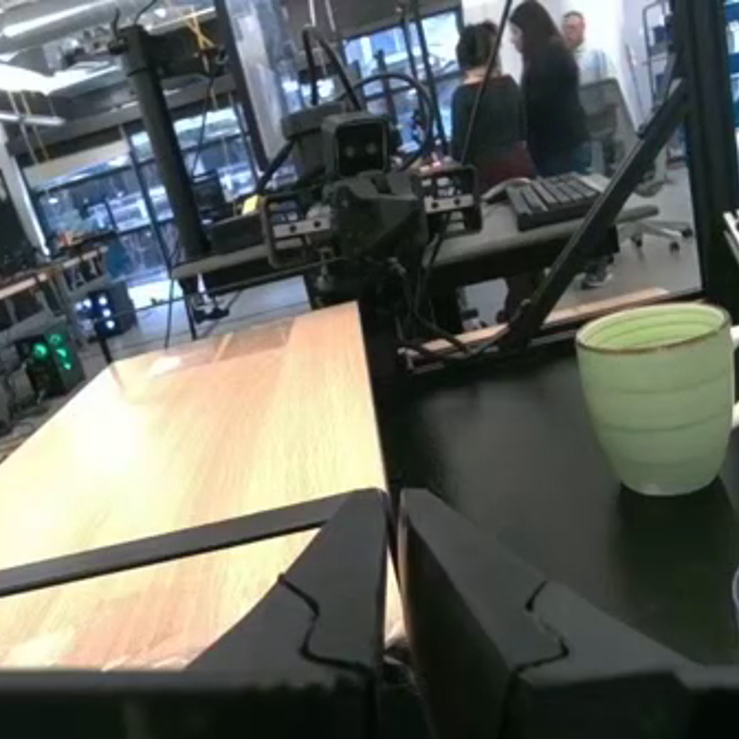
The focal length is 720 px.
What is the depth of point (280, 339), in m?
0.508
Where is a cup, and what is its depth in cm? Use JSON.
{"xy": [656, 350], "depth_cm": 39.9}
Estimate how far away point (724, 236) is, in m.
0.705
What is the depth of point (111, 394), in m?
0.473
